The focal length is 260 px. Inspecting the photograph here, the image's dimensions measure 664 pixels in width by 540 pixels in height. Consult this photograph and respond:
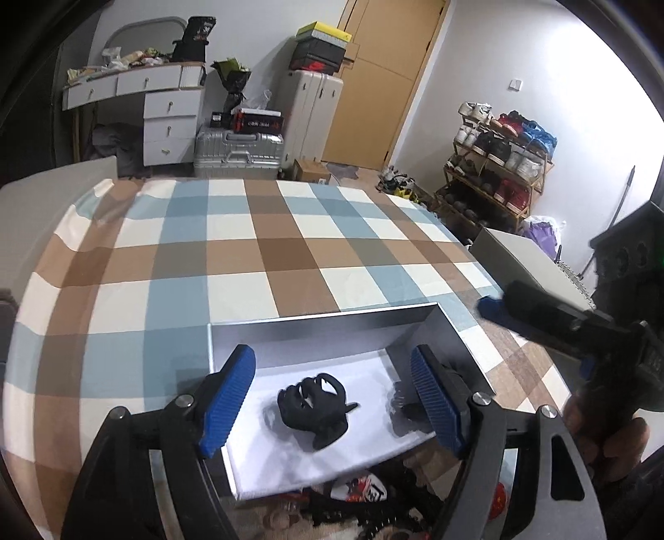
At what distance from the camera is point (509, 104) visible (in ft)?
3.704

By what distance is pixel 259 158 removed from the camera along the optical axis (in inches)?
47.33

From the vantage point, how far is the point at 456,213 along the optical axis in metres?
1.494

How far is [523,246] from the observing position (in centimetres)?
53.2

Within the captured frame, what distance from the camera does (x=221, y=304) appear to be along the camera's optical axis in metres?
0.224

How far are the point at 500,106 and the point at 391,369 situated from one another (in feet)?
6.672

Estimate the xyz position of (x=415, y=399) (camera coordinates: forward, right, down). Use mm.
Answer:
(203, 74, 103)

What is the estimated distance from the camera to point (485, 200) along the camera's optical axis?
1475mm

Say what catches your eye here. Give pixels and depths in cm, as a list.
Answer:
- box (323,322): 17.0 cm

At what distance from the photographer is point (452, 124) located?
5.377 ft

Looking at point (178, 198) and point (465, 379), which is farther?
point (178, 198)

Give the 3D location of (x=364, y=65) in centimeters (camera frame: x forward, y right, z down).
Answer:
(151.0, 26.4, -179.4)

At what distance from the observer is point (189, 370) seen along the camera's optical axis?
168 mm

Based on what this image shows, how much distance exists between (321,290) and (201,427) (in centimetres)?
22.1

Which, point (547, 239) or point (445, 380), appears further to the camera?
point (547, 239)

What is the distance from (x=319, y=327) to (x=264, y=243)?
175 mm

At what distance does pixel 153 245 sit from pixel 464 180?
1.691 meters

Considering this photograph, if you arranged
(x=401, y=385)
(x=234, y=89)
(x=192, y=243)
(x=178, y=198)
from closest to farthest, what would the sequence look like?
(x=401, y=385) < (x=192, y=243) < (x=178, y=198) < (x=234, y=89)
